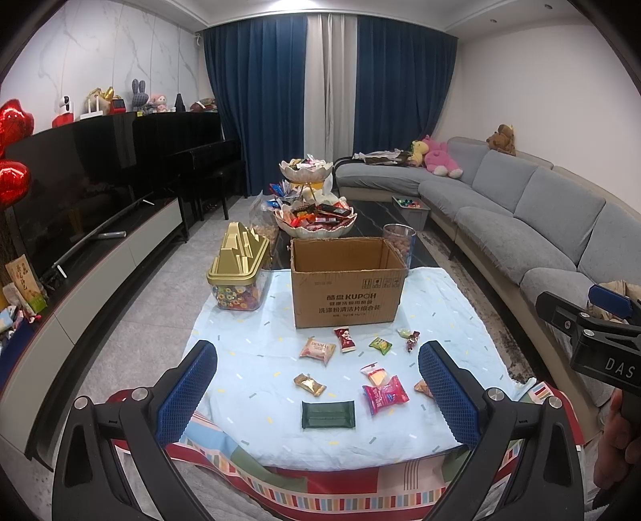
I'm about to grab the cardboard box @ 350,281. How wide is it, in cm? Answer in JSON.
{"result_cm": 22.8}
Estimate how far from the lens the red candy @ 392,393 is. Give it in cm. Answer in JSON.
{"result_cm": 37.8}
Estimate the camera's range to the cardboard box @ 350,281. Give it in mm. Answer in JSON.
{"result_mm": 477}
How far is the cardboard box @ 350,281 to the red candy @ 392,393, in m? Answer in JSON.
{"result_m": 0.227}
